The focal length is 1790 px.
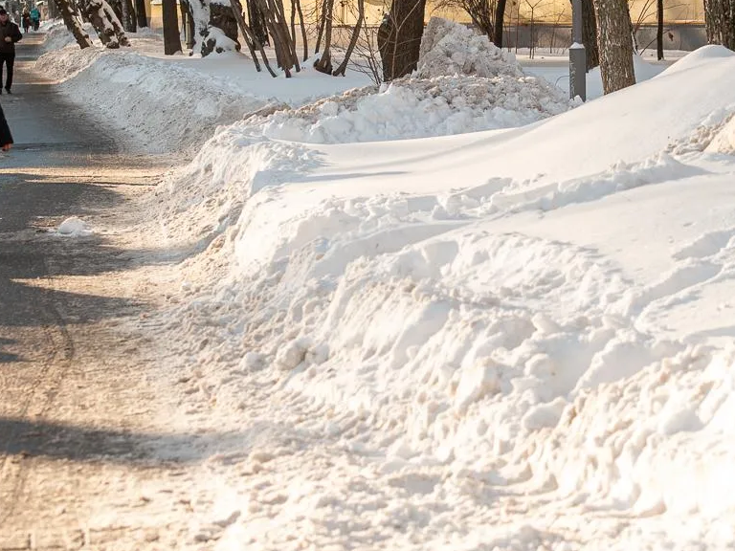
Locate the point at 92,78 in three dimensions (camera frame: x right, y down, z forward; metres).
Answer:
(-5.98, -4.30, 39.57)

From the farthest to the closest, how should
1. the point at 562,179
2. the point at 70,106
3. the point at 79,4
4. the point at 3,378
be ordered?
the point at 79,4 → the point at 70,106 → the point at 562,179 → the point at 3,378

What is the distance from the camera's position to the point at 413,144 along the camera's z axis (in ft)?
49.2

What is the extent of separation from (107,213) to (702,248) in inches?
320

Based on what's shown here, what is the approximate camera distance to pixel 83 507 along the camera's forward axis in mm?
6167

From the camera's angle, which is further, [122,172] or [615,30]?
[122,172]

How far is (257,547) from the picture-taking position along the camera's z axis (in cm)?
549

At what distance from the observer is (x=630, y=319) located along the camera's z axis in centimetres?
733

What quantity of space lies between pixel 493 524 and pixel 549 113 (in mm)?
13955

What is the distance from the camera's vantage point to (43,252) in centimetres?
1292

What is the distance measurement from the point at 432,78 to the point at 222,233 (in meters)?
8.20

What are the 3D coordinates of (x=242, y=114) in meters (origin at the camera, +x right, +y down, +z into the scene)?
(-1.57, -2.03, 22.71)

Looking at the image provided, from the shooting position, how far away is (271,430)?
7.13 m

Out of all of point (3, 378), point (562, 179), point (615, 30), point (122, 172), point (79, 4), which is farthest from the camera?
point (79, 4)

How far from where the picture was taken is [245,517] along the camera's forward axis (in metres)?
5.89

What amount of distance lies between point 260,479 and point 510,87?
14.3m

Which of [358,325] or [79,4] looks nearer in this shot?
[358,325]

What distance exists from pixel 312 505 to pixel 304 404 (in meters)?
1.68

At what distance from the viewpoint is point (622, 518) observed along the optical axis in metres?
5.58

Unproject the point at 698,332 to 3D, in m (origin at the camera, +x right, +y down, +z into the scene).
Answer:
(1.29, 0.22, 6.93)

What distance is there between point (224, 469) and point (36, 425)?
1.19 metres

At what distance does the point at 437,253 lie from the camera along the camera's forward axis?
9276 mm

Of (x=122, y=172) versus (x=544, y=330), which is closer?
(x=544, y=330)
